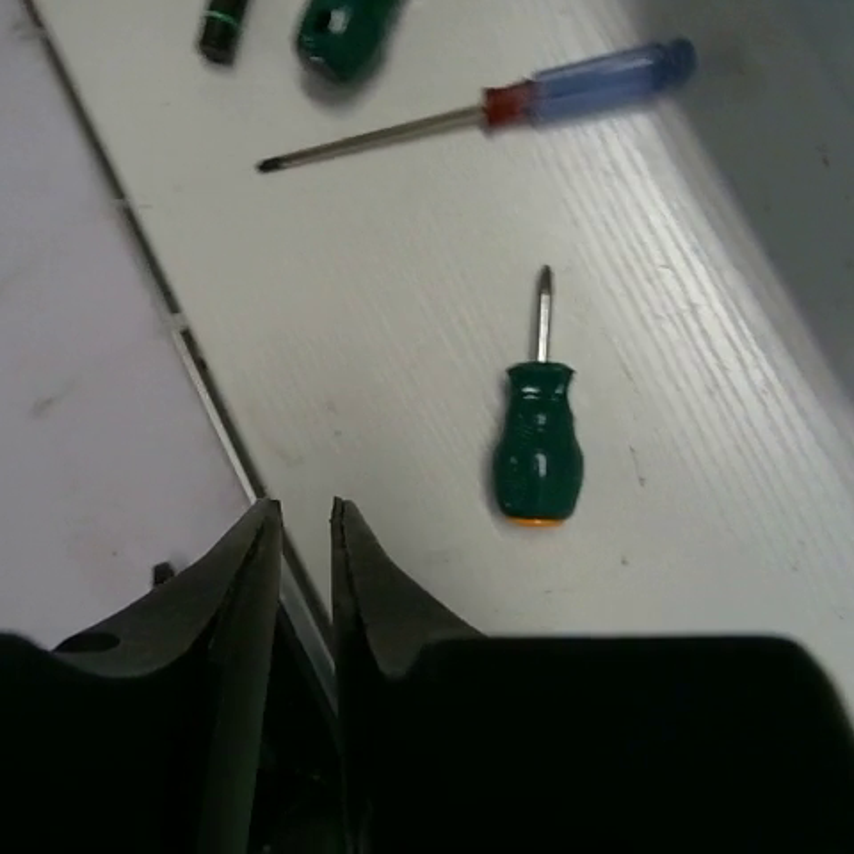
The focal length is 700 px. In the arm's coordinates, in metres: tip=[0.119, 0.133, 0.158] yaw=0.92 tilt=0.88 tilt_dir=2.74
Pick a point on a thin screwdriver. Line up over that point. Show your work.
Thin screwdriver: at (621, 79)
Going straight down, the gripper lands at: (422, 464)
Gap right in the picture ≈ 0.073 m
Gap up in the picture ≈ 0.145 m
Picture right, in the arm's axes = (cos(yaw), sin(yaw)) = (cos(0.92), sin(0.92)) = (0.606, 0.796)
Picture up, in the arm's axes = (-sin(yaw), cos(yaw)) = (-0.796, 0.606)
Move = gap right × picture right + gap up × picture up = 0.073 × (0.606, 0.796) + 0.145 × (-0.796, 0.606) = (-0.071, 0.146) m
New position = tip + move = (0.119, 0.133) + (-0.071, 0.146) = (0.048, 0.279) m
Length of the move = √((-0.071)² + 0.146²) = 0.162 m
Lined up to begin with (within 0.02 m)? 0.162 ≥ 0.02, so no
